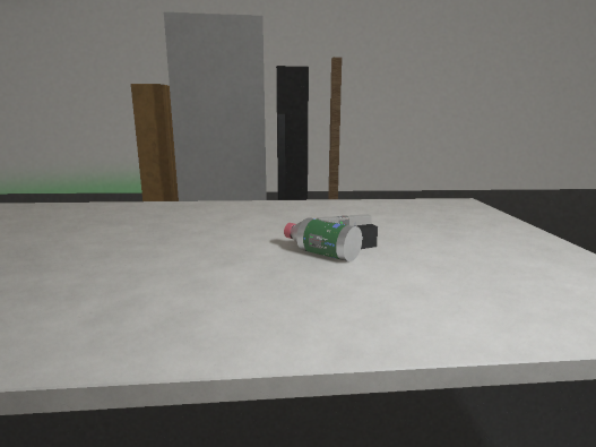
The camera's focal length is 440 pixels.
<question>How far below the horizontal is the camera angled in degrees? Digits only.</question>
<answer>15</answer>
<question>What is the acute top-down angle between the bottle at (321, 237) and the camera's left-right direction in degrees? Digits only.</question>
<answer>38</answer>
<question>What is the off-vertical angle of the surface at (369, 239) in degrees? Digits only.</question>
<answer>0</answer>
